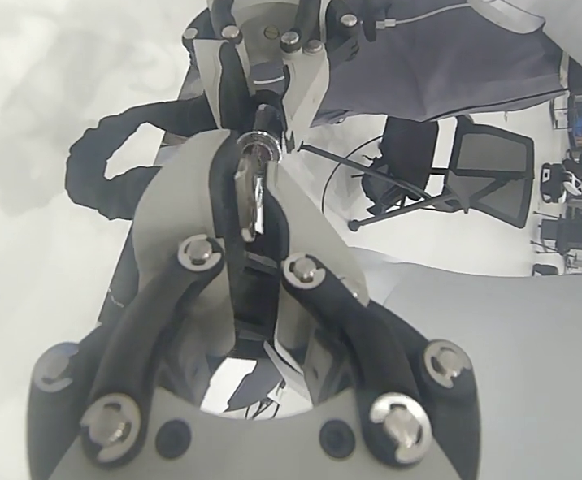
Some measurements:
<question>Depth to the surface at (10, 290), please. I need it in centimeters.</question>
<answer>About 35.2 cm.</answer>
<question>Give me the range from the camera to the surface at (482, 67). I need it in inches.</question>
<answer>About 22.8 in.</answer>
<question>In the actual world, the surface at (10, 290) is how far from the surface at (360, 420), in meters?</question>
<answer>About 0.395 m.</answer>
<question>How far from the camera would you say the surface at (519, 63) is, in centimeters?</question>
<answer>About 55.0 cm.</answer>
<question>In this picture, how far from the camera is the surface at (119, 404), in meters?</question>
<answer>About 0.065 m.</answer>
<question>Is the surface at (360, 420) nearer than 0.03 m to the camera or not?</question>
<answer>No.</answer>
